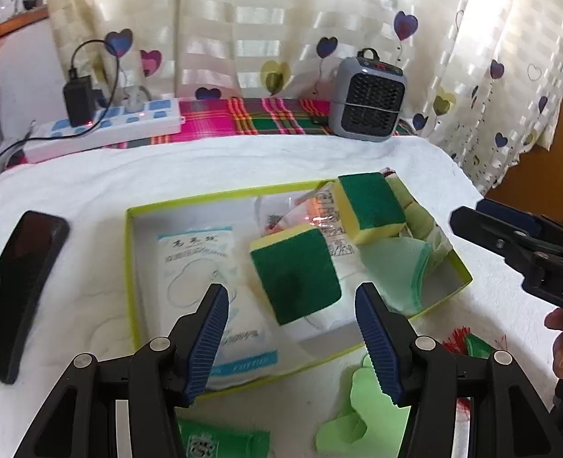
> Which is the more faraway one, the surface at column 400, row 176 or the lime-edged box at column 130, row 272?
The surface at column 400, row 176, by depth.
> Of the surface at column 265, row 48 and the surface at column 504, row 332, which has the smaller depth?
It's the surface at column 504, row 332.
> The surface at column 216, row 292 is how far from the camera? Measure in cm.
Estimated at 10.6 centimeters.
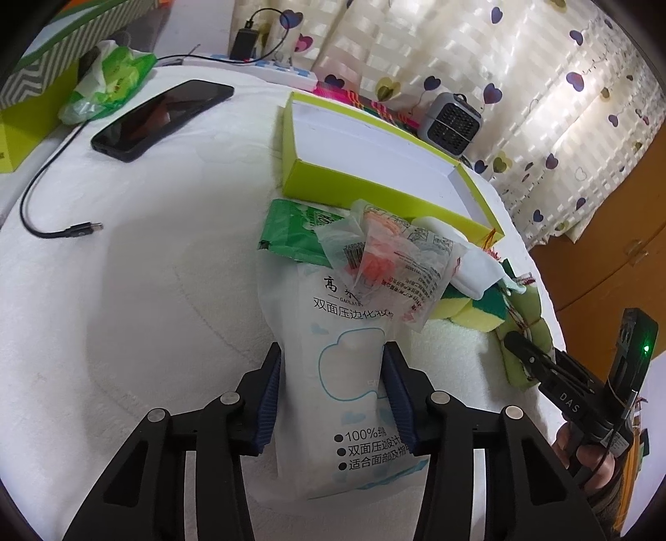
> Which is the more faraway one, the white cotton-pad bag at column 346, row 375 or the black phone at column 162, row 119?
The black phone, by depth.
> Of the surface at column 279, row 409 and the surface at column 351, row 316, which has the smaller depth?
It's the surface at column 279, row 409.
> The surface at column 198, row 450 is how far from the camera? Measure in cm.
Estimated at 5.1 centimeters.
